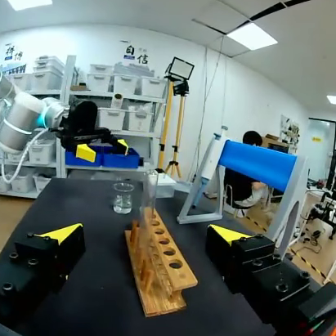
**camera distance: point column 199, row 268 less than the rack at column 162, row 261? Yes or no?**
no

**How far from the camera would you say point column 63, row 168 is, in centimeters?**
About 169.7 centimeters from the camera.

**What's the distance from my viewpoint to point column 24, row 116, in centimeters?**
I'd say 30.7 centimeters.

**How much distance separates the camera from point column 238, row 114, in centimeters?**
Depth: 301.0 centimeters.

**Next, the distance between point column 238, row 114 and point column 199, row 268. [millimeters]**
Estimated: 3223 millimeters.

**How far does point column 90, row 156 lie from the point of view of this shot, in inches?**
Approximately 11.7 inches.

